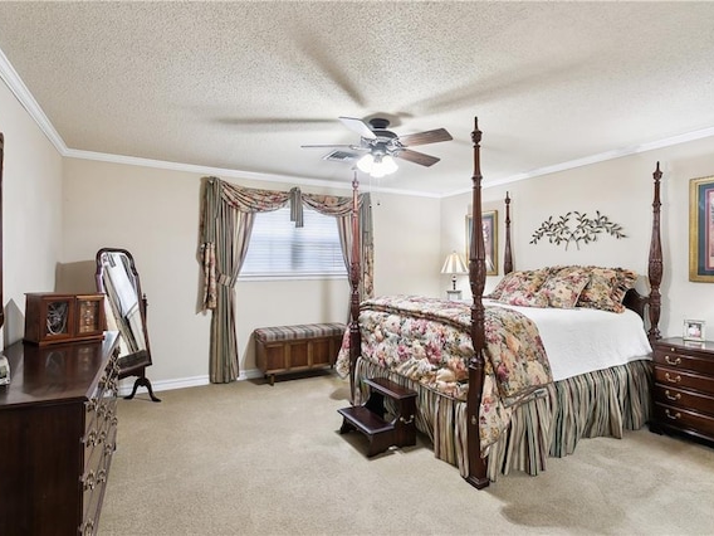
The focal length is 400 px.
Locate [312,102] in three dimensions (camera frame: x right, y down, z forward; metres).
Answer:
(-0.30, -1.14, 2.78)

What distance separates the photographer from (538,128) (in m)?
3.29

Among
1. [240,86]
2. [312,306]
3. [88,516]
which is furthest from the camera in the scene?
[312,306]

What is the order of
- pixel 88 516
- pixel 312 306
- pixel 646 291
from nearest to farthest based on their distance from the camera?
pixel 88 516 < pixel 646 291 < pixel 312 306

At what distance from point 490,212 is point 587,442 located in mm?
3080

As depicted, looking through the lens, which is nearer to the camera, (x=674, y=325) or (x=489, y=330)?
(x=489, y=330)

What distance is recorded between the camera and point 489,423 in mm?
2435

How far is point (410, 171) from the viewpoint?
4.82m

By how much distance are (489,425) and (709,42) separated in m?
2.36

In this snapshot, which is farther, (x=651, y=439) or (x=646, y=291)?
(x=646, y=291)

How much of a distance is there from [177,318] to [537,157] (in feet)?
14.0

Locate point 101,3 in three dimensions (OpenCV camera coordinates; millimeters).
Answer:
(-1105, -1145, 1775)

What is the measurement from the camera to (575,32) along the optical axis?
192 centimetres

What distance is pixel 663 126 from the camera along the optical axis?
3182 mm

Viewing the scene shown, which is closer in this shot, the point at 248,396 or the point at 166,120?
the point at 166,120

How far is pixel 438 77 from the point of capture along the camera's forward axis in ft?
7.85

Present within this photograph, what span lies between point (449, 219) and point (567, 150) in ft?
7.87

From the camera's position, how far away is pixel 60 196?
3955 mm

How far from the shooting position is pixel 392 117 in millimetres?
3044

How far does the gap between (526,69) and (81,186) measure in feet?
13.7

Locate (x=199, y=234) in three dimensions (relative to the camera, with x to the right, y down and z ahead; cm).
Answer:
(-180, -38, 467)

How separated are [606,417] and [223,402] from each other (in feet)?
11.3

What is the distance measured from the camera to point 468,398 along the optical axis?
2590 millimetres
